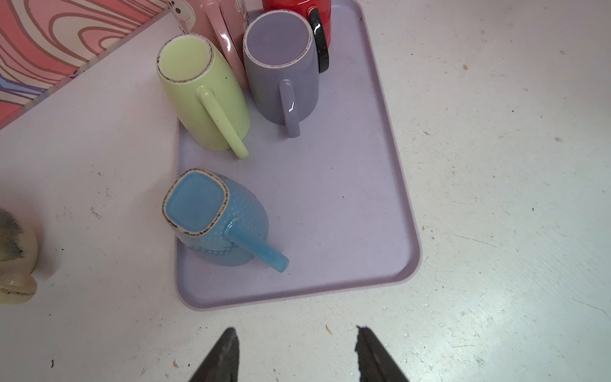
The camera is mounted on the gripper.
Assess if the tray at [346, 209] is at a larger distance from the camera than point [402, 27].
A. Yes B. No
=> B. No
If I drew a straight line from the tray at [346, 209] to point [102, 81], how long would it be?
A. 18.8 cm B. 85.4 cm C. 182.2 cm D. 40.0 cm
=> D. 40.0 cm
Is point [503, 216] further back in the scene than point [12, 168]?
A. Yes B. No
=> B. No
Say the depth of point [384, 211].
A. 17.5 cm B. 10.1 cm C. 30.3 cm
=> C. 30.3 cm
how far away is point [402, 27] from point [29, 88]
A. 124.5 cm B. 38.5 cm C. 56.9 cm D. 84.2 cm
=> C. 56.9 cm
For the log: distance between point [384, 211] and point [448, 107]?
A. 7.5 cm B. 15.7 cm C. 69.2 cm D. 32.9 cm
=> B. 15.7 cm
Quick check: how far is point [503, 216] from point [12, 168]?
A. 102.4 cm B. 38.5 cm C. 62.8 cm D. 167.0 cm
=> C. 62.8 cm
